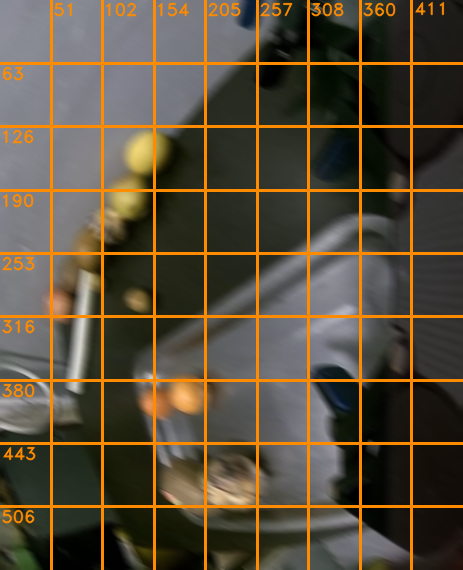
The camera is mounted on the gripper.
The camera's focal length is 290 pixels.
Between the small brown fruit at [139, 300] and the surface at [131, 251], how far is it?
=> 3.7 inches
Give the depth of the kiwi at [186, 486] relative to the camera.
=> 8.3 inches
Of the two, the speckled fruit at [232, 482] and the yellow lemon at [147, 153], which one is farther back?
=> the yellow lemon
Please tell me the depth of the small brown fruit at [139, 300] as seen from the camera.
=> 12.1 inches
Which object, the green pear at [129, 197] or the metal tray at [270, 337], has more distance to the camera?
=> the green pear
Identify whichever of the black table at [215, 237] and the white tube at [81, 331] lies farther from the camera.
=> the white tube
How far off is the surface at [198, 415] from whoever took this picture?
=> 10.4 inches
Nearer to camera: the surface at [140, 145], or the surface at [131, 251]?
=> the surface at [140, 145]
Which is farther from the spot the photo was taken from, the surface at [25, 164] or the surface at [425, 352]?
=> the surface at [25, 164]
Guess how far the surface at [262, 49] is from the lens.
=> 11.0 inches
